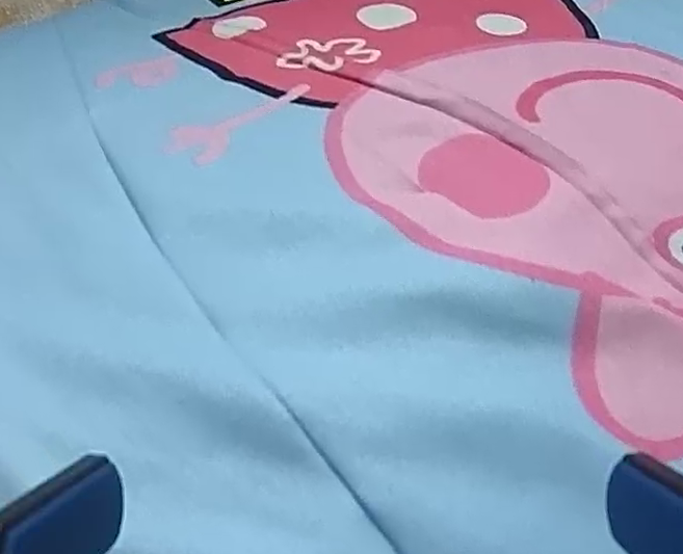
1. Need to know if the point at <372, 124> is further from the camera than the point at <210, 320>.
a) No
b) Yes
b) Yes
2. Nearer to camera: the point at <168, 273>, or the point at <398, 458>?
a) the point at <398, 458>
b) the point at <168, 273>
a) the point at <398, 458>
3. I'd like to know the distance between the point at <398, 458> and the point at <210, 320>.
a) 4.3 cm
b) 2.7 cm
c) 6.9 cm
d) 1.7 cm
c) 6.9 cm
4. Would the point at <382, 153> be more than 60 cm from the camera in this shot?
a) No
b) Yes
a) No
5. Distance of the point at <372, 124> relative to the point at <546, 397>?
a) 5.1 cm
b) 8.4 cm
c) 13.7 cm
c) 13.7 cm
